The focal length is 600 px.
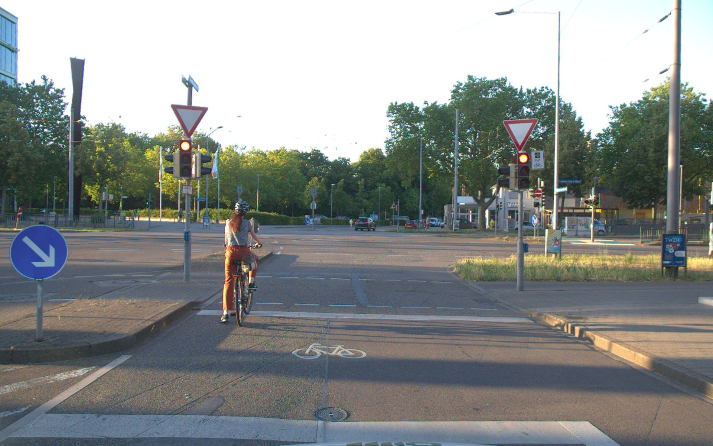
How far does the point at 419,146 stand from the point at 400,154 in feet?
7.54

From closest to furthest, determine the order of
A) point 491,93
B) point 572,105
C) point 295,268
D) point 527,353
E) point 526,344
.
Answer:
point 527,353, point 526,344, point 295,268, point 572,105, point 491,93

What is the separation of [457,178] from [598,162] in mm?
13564

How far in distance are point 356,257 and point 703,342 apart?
16711 millimetres

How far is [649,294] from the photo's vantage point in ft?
42.0

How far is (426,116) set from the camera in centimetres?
6854

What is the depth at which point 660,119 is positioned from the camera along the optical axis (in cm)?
6018

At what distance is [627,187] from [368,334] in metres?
61.7

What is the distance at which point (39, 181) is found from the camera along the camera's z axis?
6790 centimetres

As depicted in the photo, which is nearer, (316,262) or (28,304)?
(28,304)

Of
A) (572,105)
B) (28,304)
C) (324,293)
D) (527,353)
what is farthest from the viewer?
(572,105)

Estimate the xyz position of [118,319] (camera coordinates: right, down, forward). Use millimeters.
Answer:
(-3331, 1305, 8190)

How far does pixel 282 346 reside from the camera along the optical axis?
24.2 ft

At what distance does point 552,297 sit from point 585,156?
165ft

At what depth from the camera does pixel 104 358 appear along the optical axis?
659 cm

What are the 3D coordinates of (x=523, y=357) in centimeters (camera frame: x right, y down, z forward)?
(192, 157, 713)

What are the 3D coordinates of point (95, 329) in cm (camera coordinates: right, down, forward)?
(-332, 130, 746)

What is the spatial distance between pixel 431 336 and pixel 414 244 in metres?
23.9

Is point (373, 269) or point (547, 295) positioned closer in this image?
point (547, 295)

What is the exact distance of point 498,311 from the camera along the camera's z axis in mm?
11031

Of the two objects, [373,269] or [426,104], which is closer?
[373,269]

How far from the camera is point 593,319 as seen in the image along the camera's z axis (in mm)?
9432

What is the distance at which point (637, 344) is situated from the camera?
24.3ft
